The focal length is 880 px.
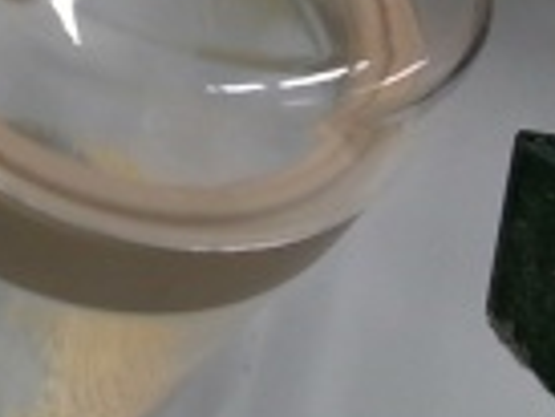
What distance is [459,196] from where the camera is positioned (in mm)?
248

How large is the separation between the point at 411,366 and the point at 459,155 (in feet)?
0.23

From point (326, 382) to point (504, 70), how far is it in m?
0.13

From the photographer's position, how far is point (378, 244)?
22.7 cm

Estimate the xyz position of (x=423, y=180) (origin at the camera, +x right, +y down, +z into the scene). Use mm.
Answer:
(37, -8, 246)

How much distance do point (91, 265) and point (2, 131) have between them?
0.02m

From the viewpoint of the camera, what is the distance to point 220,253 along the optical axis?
0.314 ft

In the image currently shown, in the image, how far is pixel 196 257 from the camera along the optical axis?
0.10 metres

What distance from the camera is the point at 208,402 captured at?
187 mm

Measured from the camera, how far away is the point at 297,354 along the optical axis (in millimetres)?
202

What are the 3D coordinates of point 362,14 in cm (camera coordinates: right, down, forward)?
(1.1, -2.7, 12.6)

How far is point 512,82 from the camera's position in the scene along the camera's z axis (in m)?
0.28

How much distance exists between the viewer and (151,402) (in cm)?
17.9

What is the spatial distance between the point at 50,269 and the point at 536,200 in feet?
0.17

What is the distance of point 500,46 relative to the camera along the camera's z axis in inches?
11.33

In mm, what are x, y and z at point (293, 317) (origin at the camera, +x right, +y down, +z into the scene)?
(3, 25, 206)
